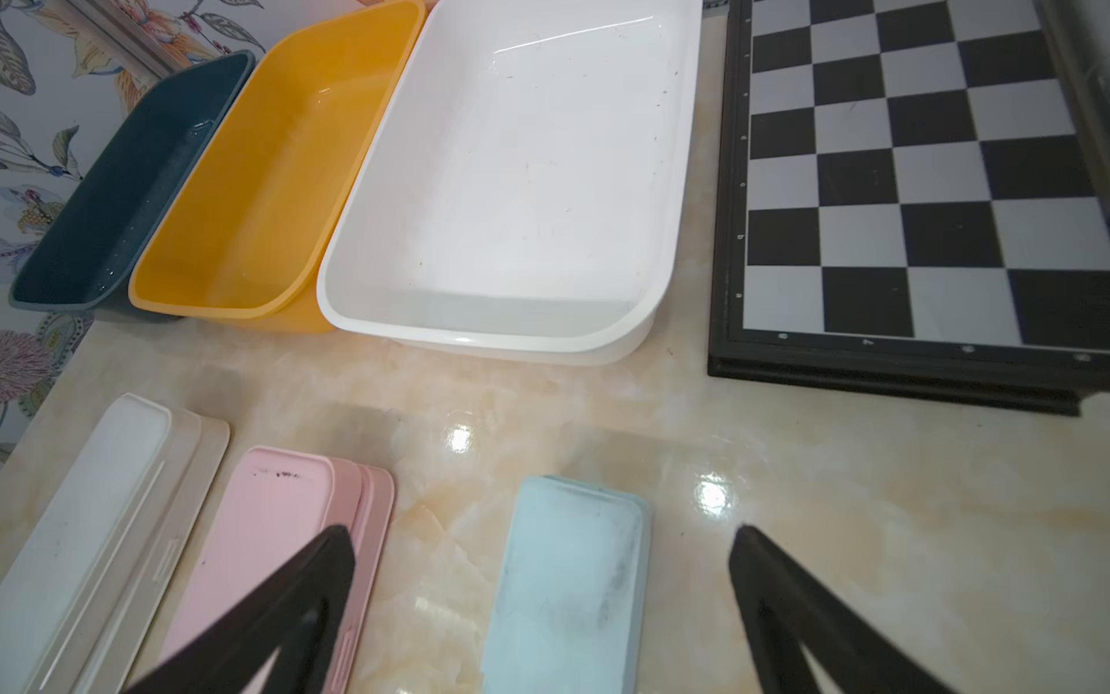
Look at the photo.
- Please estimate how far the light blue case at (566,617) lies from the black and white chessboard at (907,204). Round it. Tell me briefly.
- roughly 0.26 m
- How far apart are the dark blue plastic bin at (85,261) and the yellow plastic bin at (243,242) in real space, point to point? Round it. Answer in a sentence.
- That's roughly 0.24 m.
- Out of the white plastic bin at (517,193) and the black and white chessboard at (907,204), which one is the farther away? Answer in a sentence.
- That would be the white plastic bin.
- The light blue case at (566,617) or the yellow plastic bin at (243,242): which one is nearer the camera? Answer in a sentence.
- Pretty sure it's the light blue case.
